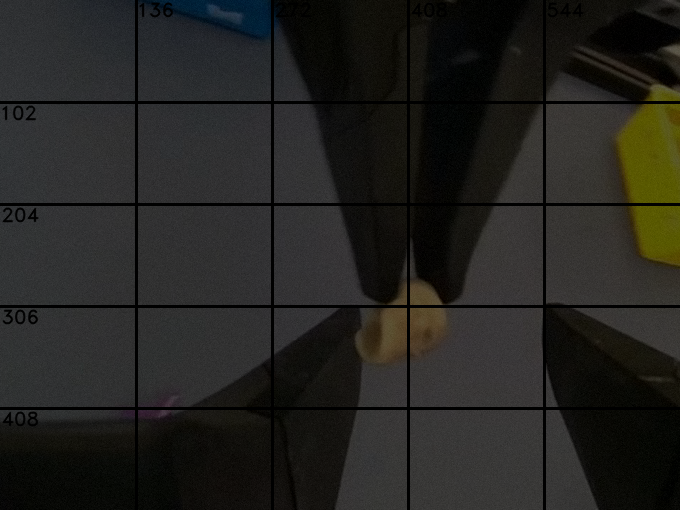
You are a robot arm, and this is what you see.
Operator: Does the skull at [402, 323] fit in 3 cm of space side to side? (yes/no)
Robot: yes
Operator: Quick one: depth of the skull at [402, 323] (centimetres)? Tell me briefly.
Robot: 9.1 cm from the camera.
